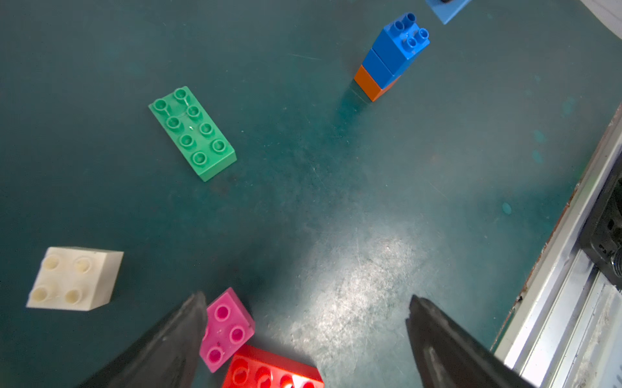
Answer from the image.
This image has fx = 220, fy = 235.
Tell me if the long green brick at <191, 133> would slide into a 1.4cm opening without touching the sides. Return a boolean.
false

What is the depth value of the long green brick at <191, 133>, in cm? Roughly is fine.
Maybe 16cm.

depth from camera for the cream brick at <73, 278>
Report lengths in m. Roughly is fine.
0.13m or so.

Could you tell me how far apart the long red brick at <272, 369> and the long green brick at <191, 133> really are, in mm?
Estimated: 162mm.

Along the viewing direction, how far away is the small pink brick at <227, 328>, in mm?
The small pink brick at <227, 328> sits about 137mm away.

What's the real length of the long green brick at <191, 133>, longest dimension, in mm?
Around 66mm, longest side.

